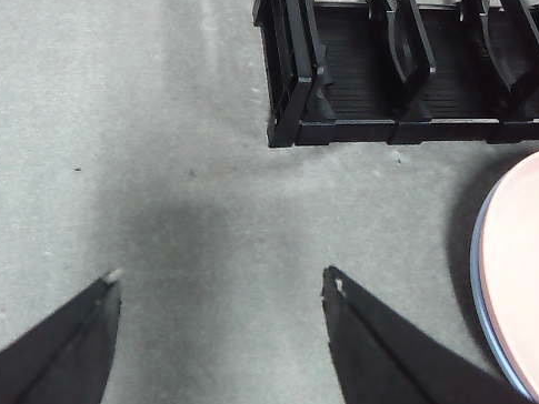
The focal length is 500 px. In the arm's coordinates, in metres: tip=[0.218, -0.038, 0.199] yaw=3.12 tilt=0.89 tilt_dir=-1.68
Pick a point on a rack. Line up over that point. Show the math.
Rack: pixel (392, 64)
Going straight down, the gripper lands at: (193, 381)
Gap right in the picture ≈ 0.136 m
Gap up in the picture ≈ 0.206 m
Picture right, in the arm's axes = (cos(yaw), sin(yaw)) = (cos(3.12), sin(3.12)) = (-1.000, 0.022)
Picture up, in the arm's axes = (-sin(yaw), cos(yaw)) = (-0.022, -1.000)
Move = gap right × picture right + gap up × picture up = 0.136 × (-1.000, 0.022) + 0.206 × (-0.022, -1.000) = (-0.141, -0.203) m
Goal = tip + move = (0.218, -0.038) + (-0.141, -0.203) = (0.077, -0.241) m
Distance to move = √((-0.141)² + (-0.203)²) = 0.247 m
Lined up before the move (within 0.02 m)? 0.247 ≥ 0.02, so no
